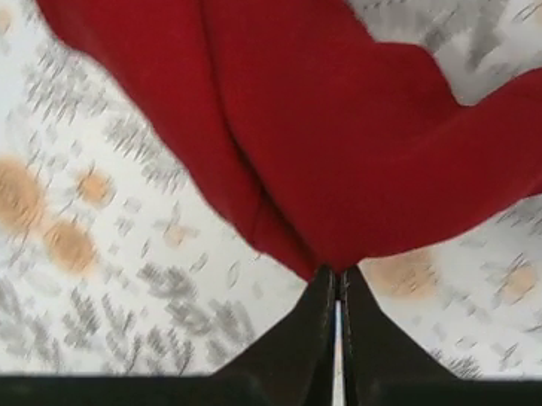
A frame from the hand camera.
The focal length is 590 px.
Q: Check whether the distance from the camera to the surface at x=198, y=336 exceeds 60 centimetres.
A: No.
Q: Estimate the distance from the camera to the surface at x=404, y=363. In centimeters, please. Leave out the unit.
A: 8.3
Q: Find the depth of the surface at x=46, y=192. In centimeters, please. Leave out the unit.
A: 31.3
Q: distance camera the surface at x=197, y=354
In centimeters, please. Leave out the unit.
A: 30.2
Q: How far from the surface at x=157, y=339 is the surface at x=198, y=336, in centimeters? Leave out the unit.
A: 2.5
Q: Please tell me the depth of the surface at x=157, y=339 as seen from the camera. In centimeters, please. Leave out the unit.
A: 31.0
